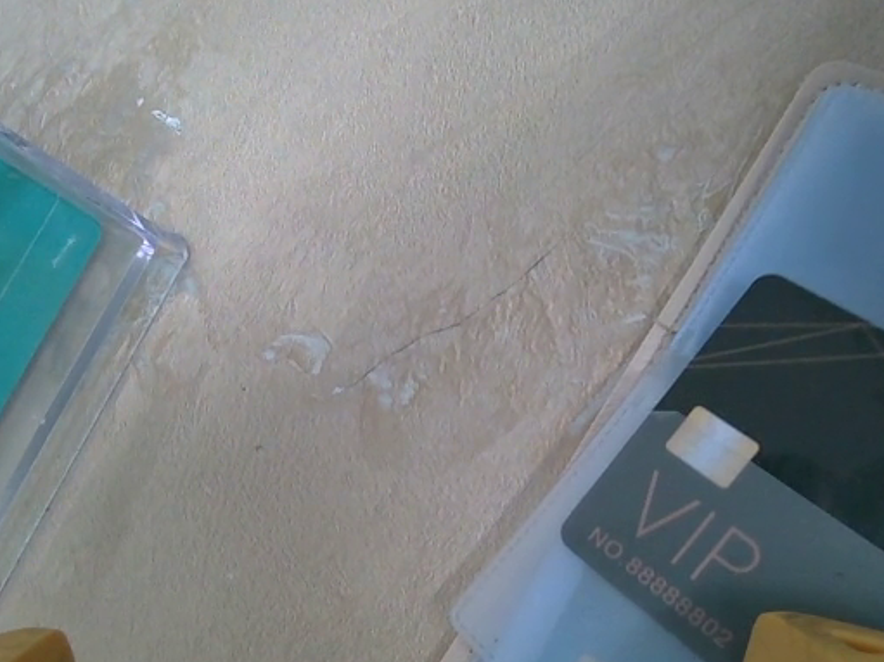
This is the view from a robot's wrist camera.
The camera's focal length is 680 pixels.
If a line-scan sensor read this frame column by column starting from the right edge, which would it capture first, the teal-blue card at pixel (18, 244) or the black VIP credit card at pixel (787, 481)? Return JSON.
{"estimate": "the black VIP credit card"}
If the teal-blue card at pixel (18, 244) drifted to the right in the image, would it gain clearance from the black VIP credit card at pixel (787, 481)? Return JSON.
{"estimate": "no"}
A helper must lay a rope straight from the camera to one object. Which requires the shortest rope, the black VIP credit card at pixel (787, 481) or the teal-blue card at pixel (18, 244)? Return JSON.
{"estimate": "the black VIP credit card"}
